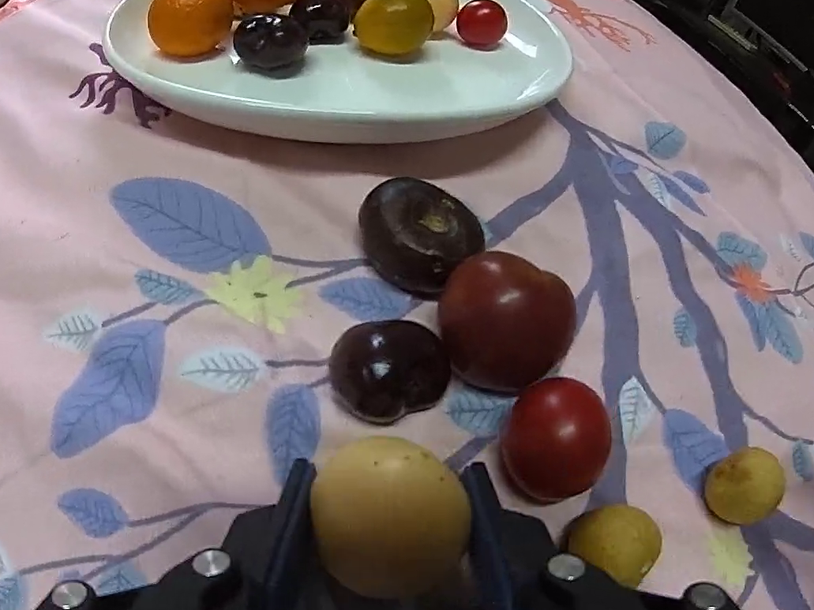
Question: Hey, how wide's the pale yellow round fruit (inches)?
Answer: 1.3 inches.

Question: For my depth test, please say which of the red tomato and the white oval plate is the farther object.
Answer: The white oval plate.

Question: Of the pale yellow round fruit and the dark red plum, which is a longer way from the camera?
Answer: The dark red plum.

